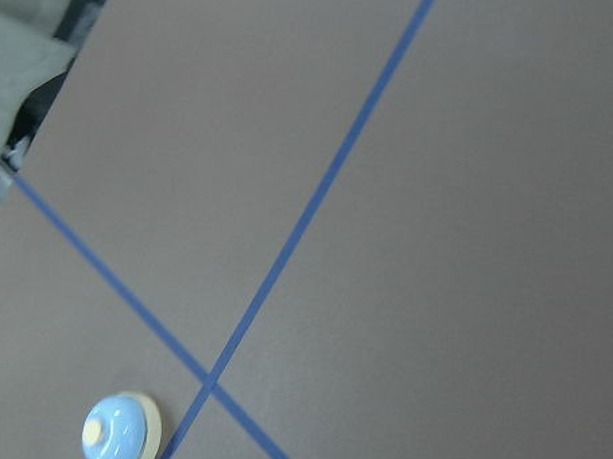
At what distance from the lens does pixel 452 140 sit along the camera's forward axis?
0.425 meters

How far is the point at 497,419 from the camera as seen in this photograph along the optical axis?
0.365 metres

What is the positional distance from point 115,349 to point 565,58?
44.5 centimetres

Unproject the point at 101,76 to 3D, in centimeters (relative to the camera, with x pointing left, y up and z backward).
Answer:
(23.2, 17.4, -70.2)

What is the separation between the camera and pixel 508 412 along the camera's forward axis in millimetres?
362

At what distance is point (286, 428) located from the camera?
1.471ft

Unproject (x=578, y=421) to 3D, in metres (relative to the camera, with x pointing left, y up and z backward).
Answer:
(-0.146, -0.103, -0.340)

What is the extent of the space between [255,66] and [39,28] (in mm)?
742

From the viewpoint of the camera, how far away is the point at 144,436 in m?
0.490

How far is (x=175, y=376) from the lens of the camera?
52.4 centimetres

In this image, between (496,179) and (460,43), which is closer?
(496,179)

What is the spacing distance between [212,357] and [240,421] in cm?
5.8

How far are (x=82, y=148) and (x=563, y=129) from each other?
0.510 metres

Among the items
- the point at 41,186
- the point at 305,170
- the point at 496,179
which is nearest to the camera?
the point at 496,179

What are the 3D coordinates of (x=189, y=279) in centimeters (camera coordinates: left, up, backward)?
(10.1, -4.3, -54.3)

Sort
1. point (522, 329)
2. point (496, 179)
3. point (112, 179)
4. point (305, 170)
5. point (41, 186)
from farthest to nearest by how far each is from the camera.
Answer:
1. point (41, 186)
2. point (112, 179)
3. point (305, 170)
4. point (496, 179)
5. point (522, 329)

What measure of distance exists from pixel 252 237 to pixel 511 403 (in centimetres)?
23.7

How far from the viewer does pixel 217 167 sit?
0.554m

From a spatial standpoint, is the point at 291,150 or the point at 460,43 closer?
the point at 460,43

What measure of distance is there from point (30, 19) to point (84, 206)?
61.6 cm

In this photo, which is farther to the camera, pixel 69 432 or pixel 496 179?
pixel 69 432

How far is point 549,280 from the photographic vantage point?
36.6cm

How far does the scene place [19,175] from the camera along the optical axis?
0.757m
